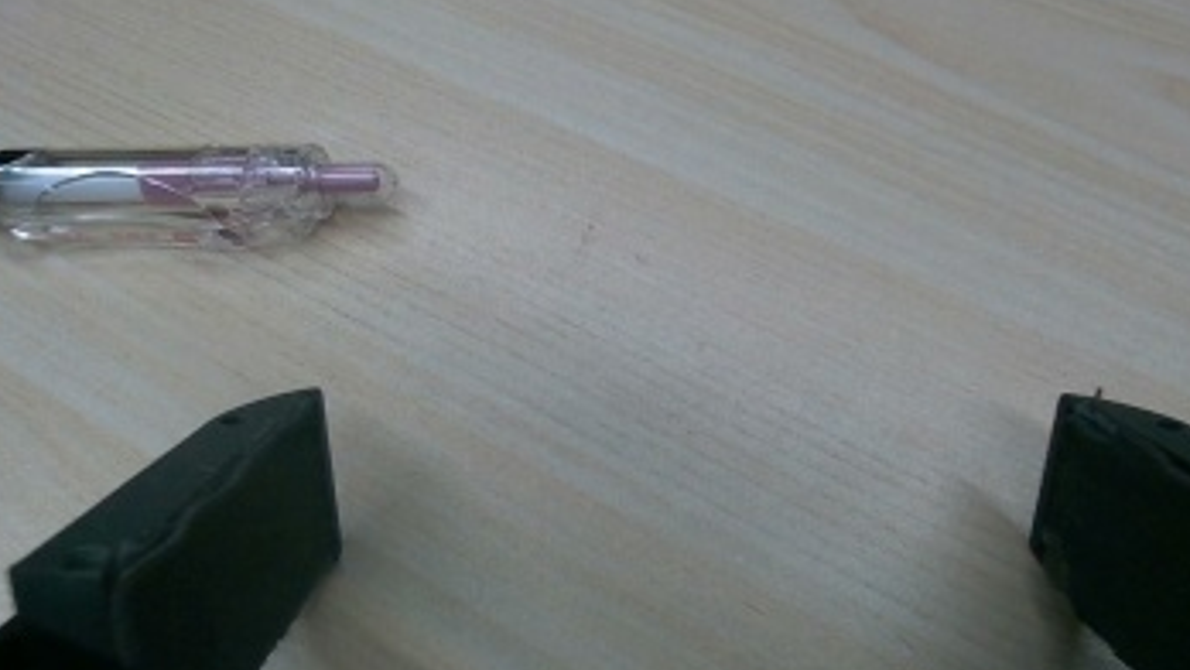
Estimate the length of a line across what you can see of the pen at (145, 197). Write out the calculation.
Actual size ~ 1.4 cm
Edge pixels: (145, 152), (145, 244)
Size in the image = 244 - 152 = 92 px
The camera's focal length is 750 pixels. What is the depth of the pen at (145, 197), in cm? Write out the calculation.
Distance = focal length * actual size / size in the image = 750 * 1.4 / 92 = 11.4 cm
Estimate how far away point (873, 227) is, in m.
0.122
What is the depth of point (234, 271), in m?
0.116
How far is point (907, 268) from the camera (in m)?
0.118
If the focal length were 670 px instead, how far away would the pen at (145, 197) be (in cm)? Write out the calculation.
Distance = focal length * actual size / size in the image = 670 * 1.4 / 92 = 10.2 cm
